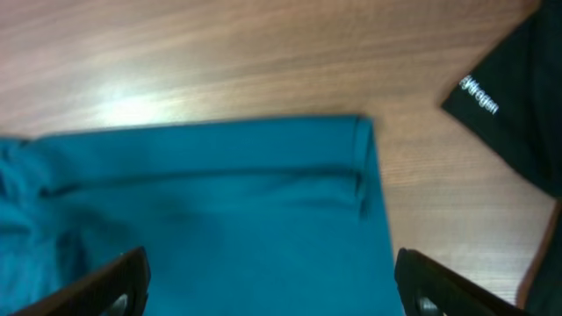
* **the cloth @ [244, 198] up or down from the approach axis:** down
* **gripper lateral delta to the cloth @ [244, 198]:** left by 43 mm
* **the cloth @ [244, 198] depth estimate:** 352 mm
